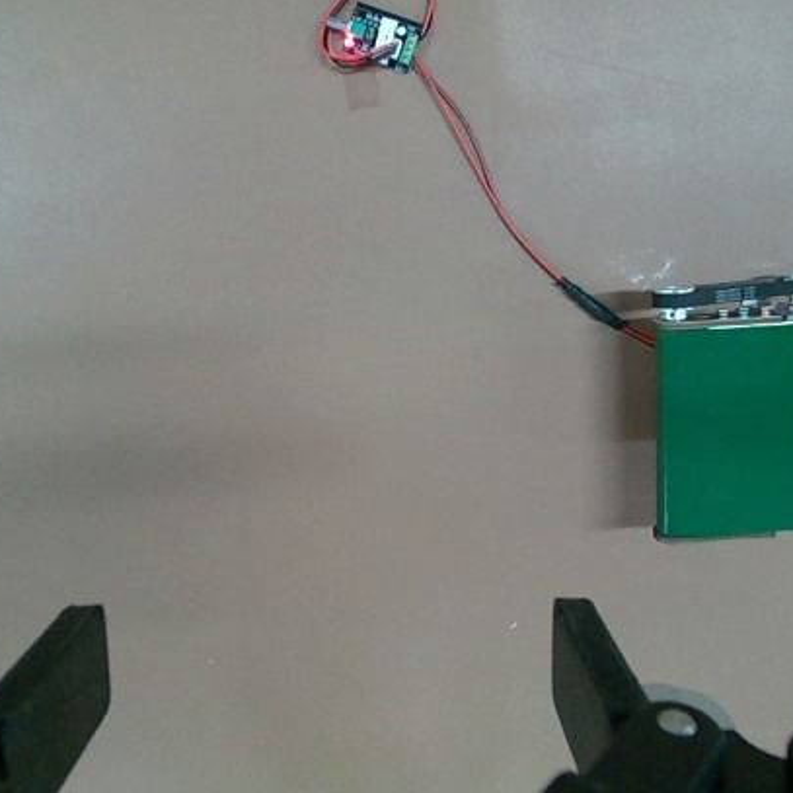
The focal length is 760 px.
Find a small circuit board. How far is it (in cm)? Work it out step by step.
Pixel: (378, 28)
Endpoints: (350, 27), (416, 49)
Apparent size = sqrt((416 - 350)**2 + (49 - 27)**2) = 70 px
Actual size ~ 4.9 cm
Depth = focal length * actual size / apparent size = 760 * 4.9 / 70 = 53.2 cm
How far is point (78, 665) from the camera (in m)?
0.14
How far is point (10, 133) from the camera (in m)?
0.54
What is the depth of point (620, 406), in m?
0.58
